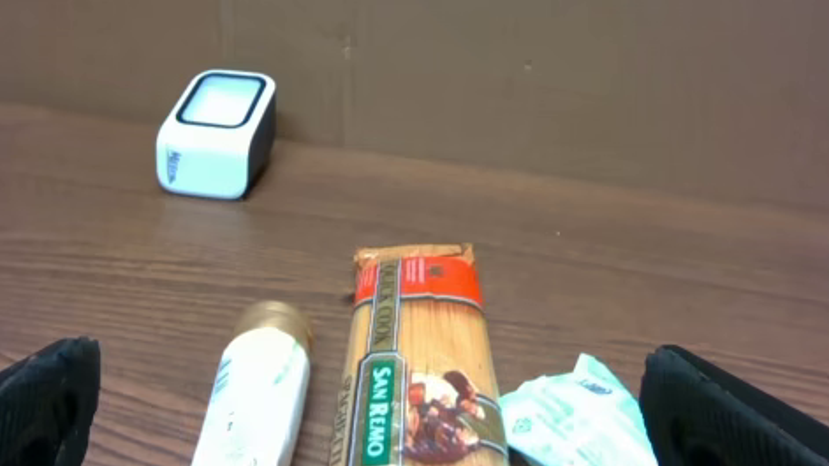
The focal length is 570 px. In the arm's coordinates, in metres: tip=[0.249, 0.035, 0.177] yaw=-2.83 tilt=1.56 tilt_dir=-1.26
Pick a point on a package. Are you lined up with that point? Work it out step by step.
Package: at (418, 419)
Going straight down, the gripper lands: below the picture
Error right in the picture ≈ 0.029 m
Error up in the picture ≈ 0.119 m
Picture right, in the arm's axes = (cos(yaw), sin(yaw)) = (cos(-2.83), sin(-2.83)) = (-0.952, -0.307)
Picture up, in the arm's axes = (-sin(yaw), cos(yaw)) = (0.307, -0.952)
Move = error right × picture right + error up × picture up = 0.029 × (-0.952, -0.307) + 0.119 × (0.307, -0.952) = (0.009, -0.122) m
Goal = tip + move = (0.249, 0.035) + (0.009, -0.122) = (0.258, -0.087) m
Distance to move = √(0.009² + (-0.122)²) = 0.122 m
Lined up (within 0.02 m)? 0.122 ≥ 0.02, so no
